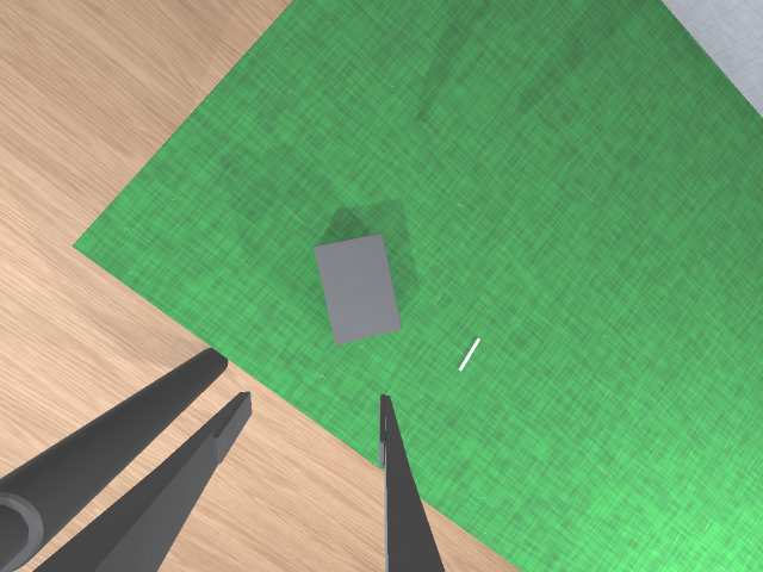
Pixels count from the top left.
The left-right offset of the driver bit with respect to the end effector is 0.143 m to the right.
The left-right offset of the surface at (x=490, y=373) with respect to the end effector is 0.174 m to the right.
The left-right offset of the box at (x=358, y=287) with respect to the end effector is 0.006 m to the right.
